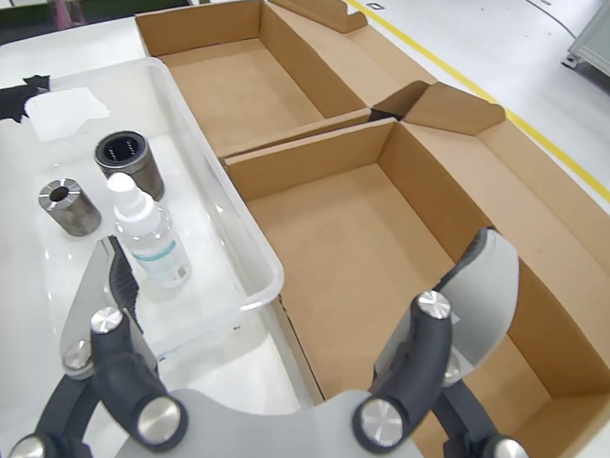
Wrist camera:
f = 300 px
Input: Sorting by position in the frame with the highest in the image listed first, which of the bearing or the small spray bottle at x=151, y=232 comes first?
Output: the bearing
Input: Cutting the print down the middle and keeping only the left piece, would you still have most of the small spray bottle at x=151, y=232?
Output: yes
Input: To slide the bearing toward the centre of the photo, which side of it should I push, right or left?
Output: left
